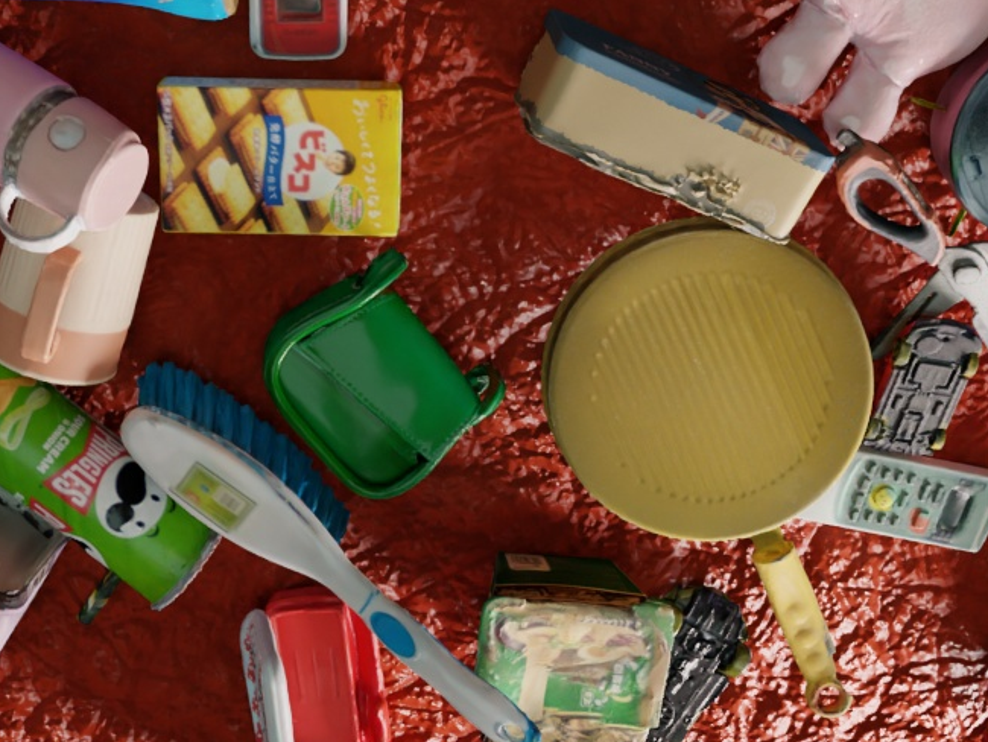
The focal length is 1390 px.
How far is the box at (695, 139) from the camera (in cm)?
77.7
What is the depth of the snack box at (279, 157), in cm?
81.1
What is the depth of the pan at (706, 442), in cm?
87.3
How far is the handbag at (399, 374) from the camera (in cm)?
85.0
